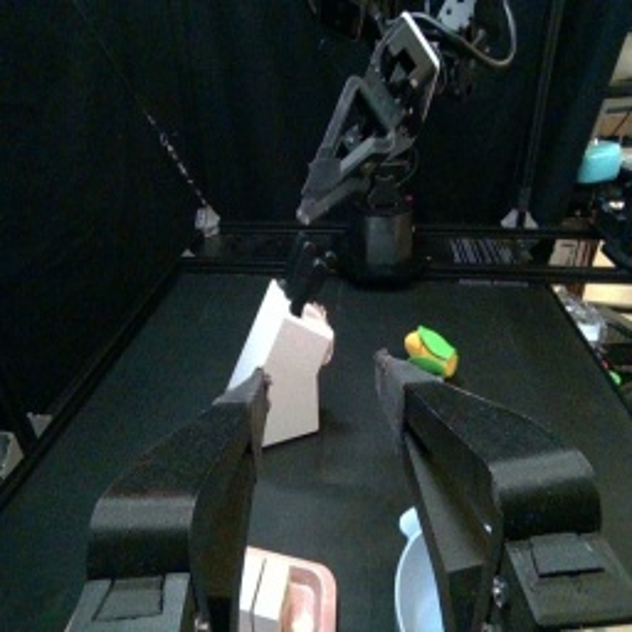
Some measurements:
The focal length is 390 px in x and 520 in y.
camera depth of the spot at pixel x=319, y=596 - 33.9 cm
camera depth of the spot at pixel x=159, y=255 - 92.3 cm
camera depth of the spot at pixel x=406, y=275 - 75.6 cm
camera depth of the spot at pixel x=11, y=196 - 64.0 cm
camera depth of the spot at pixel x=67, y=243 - 72.6 cm
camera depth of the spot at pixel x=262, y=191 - 105.3 cm
